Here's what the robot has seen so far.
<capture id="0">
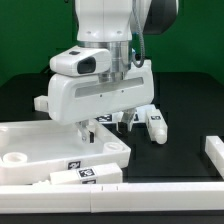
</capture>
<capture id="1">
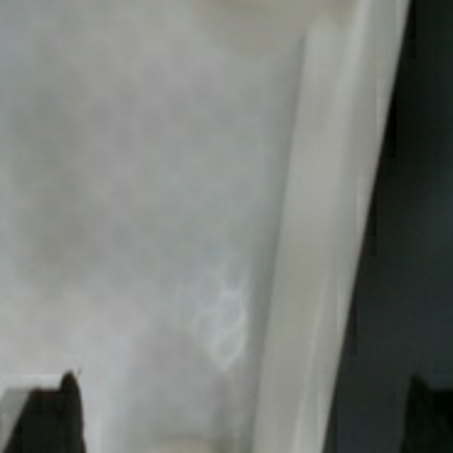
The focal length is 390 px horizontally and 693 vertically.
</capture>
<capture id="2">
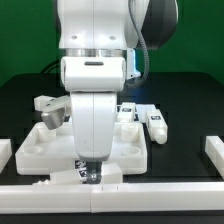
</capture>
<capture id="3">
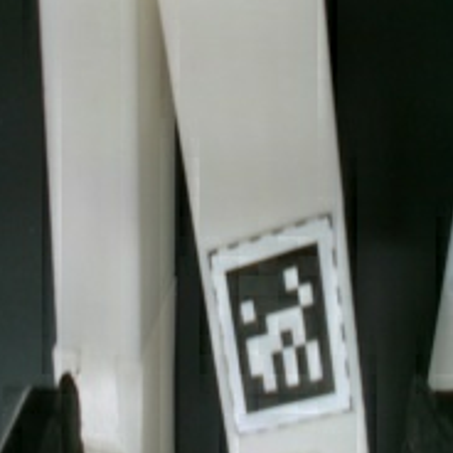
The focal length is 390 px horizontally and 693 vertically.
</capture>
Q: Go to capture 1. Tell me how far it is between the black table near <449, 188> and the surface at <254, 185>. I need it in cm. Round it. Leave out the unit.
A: 5
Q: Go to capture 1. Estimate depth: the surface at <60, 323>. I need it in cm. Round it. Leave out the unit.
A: 10
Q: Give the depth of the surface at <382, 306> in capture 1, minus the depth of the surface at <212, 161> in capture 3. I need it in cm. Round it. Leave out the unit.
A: 3
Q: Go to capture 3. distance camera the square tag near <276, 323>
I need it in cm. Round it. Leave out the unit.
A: 8
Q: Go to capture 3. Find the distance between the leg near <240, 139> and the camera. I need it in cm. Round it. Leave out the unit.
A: 8
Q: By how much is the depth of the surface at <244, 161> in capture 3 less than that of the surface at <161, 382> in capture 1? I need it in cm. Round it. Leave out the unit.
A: 3
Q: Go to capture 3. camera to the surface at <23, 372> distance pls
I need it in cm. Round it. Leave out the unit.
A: 13
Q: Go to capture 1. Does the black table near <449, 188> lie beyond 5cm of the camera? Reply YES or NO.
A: YES.
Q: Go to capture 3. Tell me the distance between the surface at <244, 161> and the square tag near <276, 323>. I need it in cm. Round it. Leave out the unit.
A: 2
